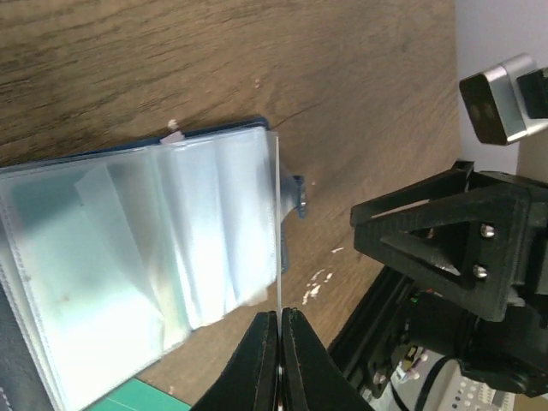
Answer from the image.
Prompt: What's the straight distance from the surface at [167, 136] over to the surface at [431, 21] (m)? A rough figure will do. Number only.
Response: 0.36

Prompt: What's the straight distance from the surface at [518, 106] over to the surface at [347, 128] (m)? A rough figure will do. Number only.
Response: 0.12

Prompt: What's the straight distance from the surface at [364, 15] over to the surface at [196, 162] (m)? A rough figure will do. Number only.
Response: 0.21

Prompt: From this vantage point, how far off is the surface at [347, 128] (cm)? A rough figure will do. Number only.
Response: 27

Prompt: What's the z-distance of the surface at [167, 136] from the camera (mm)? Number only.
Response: 157

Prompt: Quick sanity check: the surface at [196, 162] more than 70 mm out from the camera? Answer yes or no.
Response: yes

